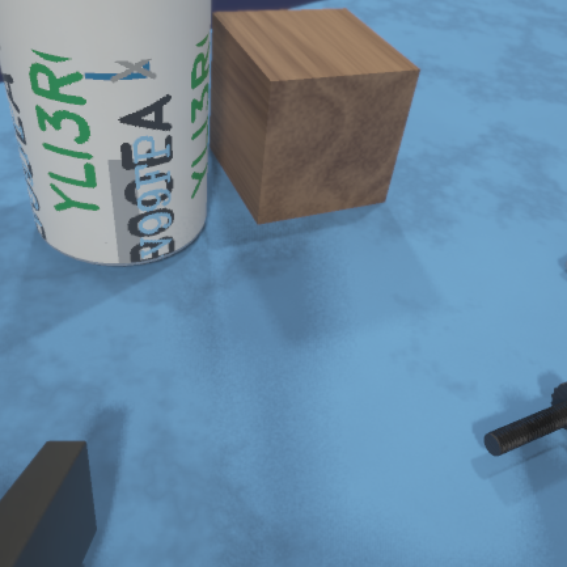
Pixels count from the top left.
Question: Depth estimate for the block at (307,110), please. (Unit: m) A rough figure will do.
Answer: The camera is 0.19 m from the block at (307,110).

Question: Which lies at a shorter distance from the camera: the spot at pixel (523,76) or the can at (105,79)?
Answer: The can at (105,79), it seems.

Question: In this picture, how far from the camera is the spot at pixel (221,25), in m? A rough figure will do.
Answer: 0.20 m from the camera.

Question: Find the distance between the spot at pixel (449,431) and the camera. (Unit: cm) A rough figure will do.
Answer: It's 15 cm away.

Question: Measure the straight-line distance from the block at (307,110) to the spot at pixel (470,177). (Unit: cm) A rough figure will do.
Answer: 9 cm

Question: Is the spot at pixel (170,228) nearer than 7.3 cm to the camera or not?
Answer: no

